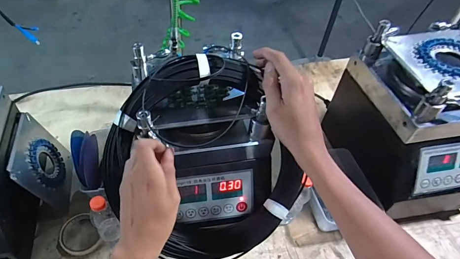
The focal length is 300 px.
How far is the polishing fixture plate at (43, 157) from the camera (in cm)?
63.1
